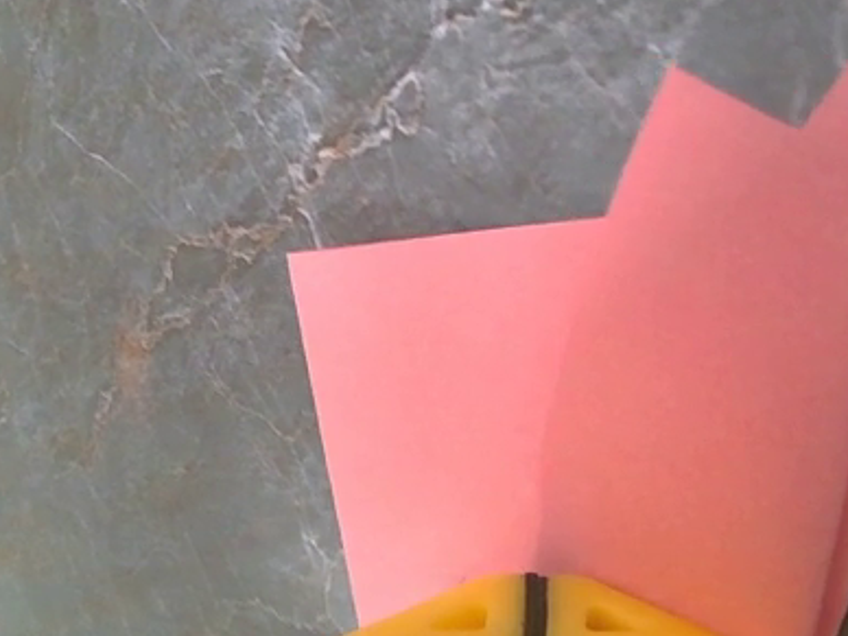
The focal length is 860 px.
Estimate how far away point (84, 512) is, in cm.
17.5
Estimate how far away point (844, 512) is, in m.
0.07
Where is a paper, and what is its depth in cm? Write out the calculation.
Location: (658, 401)
Edges: (607, 582), (660, 91)
Size in the image = √((660 - 607)² + (582 - 91)²) = 494 px
Actual size ≈ 4.9 cm
Depth = focal length × actual size / size in the image = 860 × 4.9 / 494 = 8.5 cm
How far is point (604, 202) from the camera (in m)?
0.08
